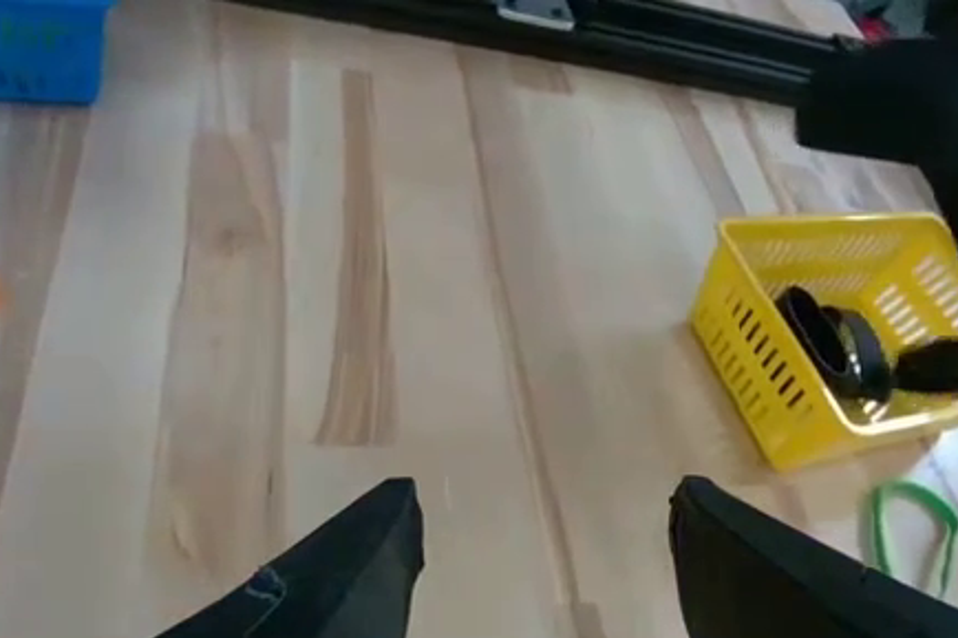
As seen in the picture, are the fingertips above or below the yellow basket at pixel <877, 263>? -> below
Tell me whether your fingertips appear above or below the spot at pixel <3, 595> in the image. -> above
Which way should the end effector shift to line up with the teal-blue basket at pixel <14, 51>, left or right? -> left
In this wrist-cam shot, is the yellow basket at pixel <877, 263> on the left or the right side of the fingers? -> right
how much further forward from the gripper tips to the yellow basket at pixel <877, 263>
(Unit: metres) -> 0.291 m
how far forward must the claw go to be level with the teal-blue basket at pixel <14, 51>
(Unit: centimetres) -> 22.5 cm
